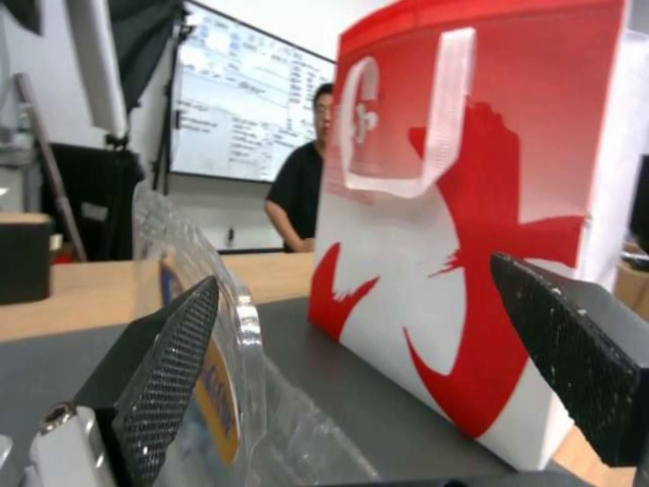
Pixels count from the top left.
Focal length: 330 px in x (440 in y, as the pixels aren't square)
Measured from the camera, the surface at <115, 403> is 0.067 metres away.
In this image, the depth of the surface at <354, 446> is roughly 0.241 metres.
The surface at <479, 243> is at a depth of 0.263 metres.
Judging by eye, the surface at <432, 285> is 0.297 metres from the camera.
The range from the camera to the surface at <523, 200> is 0.241 metres.
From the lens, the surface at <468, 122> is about 0.257 metres away.
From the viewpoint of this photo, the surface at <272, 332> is 0.380 metres away.
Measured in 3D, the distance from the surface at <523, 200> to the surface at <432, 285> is 0.090 metres.
